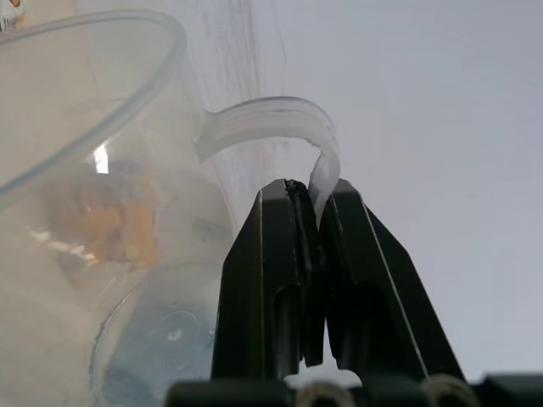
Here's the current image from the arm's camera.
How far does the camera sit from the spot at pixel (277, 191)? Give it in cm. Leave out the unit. 7.6
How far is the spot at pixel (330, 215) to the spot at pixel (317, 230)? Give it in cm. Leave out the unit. 0.4
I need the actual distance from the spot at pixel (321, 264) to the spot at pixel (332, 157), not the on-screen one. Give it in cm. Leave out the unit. 2.6
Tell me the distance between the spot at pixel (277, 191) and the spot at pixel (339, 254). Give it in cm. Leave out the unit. 2.1
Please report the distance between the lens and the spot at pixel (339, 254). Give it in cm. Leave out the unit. 6.3
